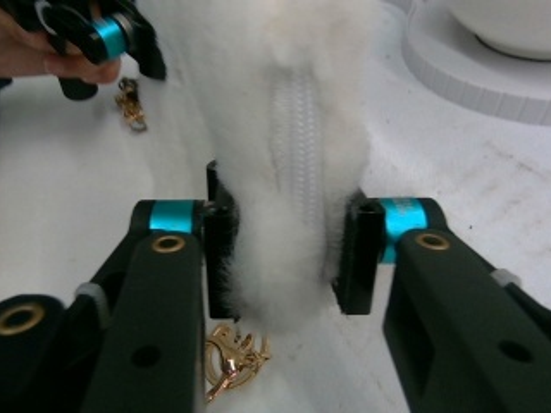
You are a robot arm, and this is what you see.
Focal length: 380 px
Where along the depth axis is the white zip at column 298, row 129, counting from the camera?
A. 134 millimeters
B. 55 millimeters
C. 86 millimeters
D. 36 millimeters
C

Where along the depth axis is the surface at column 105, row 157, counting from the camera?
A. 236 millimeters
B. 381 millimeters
A

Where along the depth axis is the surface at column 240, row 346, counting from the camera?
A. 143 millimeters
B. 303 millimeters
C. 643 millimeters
A

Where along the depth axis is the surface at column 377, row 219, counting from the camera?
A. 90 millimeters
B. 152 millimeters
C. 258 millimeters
A

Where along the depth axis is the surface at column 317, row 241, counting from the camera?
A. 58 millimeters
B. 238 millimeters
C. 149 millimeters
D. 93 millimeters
D

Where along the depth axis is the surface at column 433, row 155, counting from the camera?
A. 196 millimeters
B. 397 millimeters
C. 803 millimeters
A

